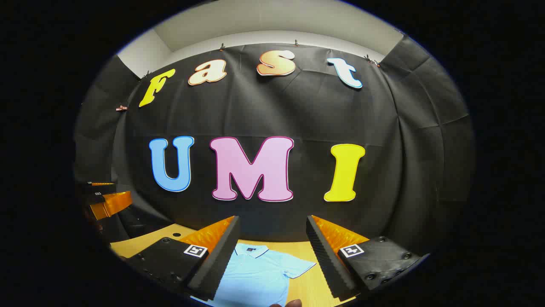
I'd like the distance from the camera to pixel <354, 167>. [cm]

The distance from the camera to pixel <354, 167> is 53.7 centimetres.

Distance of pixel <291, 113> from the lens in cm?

From the lens, pixel <291, 113> is about 55.3 centimetres away.

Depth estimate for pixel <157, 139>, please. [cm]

The z-distance from the camera to pixel <157, 139> is 51.1 centimetres.

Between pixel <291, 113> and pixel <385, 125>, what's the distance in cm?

The vector from pixel <291, 113> to pixel <385, 125> has a length of 53.8 centimetres.

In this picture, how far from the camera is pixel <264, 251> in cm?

From where the picture was taken, pixel <264, 251> is about 50.1 centimetres away.

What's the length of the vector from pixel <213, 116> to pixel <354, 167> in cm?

Pixel <213, 116> and pixel <354, 167> are 68.9 centimetres apart.

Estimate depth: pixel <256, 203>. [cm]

The estimated depth of pixel <256, 203> from the camera is 55.6 centimetres.

